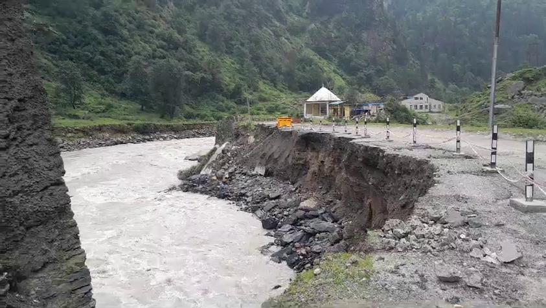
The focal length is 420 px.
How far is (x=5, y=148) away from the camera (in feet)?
14.8

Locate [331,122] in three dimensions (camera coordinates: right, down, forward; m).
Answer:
(4.95, -2.70, 35.56)

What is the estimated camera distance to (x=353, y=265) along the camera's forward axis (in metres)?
5.69

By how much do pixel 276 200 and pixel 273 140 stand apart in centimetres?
663

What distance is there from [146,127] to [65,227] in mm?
53267

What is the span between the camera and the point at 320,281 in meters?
5.48

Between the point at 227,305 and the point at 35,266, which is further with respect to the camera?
the point at 227,305

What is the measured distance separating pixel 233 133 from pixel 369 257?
27.0 meters

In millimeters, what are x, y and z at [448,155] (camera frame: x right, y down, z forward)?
(4916, 36, 11727)

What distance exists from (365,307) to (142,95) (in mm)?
70201

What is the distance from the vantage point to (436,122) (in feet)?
128

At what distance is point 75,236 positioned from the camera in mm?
5281

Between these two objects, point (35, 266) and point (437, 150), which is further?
point (437, 150)

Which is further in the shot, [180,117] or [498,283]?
[180,117]

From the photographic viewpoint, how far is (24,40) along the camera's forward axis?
4969 millimetres

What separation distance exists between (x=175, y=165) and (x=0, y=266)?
29.2m

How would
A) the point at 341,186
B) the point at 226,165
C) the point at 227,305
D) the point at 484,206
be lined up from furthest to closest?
the point at 226,165, the point at 341,186, the point at 227,305, the point at 484,206

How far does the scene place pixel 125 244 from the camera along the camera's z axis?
14367 millimetres

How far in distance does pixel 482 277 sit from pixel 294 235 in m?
8.99

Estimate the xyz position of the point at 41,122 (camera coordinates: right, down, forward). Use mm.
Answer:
(-2845, -389, 5137)

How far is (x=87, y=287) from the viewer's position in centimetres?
515

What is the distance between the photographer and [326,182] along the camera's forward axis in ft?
57.5

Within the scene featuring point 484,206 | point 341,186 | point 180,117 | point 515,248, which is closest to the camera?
point 515,248
